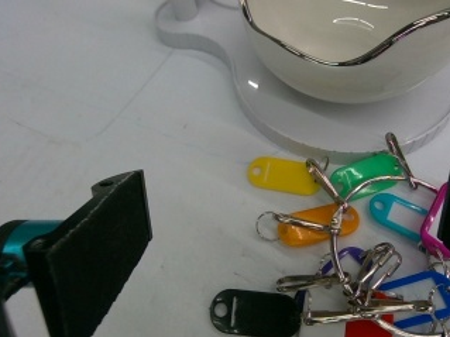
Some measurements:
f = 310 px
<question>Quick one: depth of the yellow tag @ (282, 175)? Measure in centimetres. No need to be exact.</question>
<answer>Its depth is about 20 centimetres.</answer>
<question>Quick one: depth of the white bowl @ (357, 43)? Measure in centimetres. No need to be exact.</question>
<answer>Its depth is about 22 centimetres.</answer>
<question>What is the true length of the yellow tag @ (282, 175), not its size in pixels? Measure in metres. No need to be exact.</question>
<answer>0.04 metres, roughly.</answer>
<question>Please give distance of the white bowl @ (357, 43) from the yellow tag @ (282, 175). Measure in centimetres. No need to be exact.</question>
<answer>It comes to 11 centimetres.</answer>
